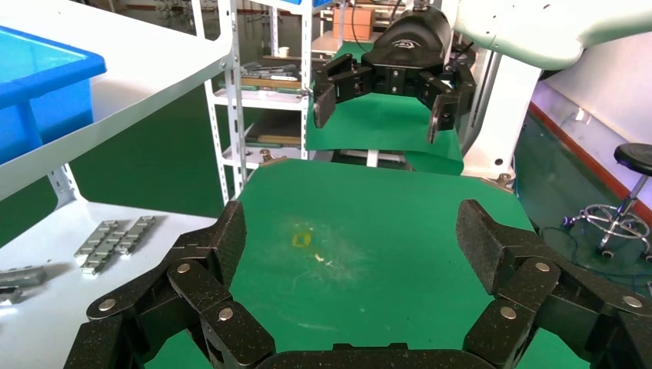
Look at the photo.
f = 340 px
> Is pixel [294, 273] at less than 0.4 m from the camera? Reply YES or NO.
NO
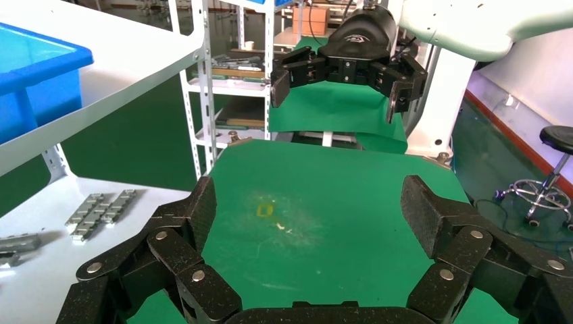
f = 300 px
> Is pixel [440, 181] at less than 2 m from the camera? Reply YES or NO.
YES
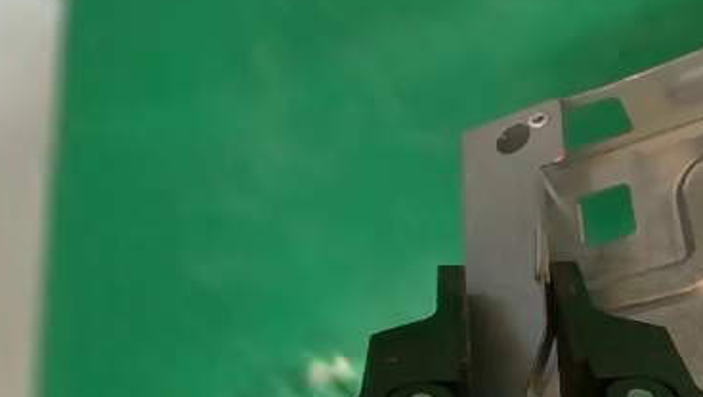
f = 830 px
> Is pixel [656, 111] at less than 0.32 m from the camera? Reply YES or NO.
YES
